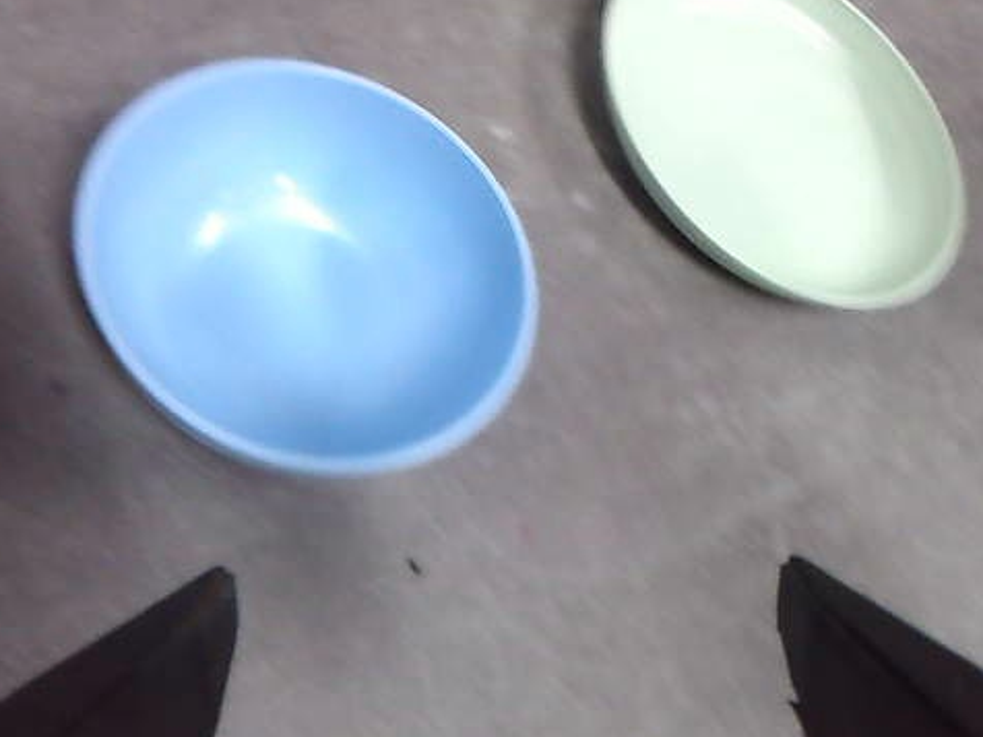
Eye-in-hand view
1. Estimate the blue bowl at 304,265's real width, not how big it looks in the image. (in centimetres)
14.0 centimetres
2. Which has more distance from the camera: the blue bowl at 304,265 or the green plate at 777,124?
the green plate
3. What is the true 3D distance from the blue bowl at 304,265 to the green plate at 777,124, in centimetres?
26.6 centimetres
